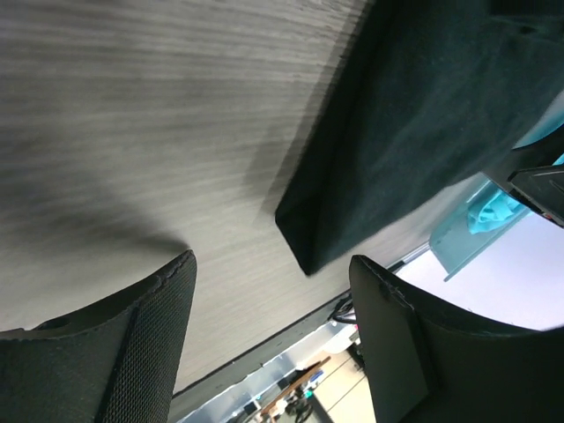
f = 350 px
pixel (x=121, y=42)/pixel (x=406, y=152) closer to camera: pixel (x=121, y=42)
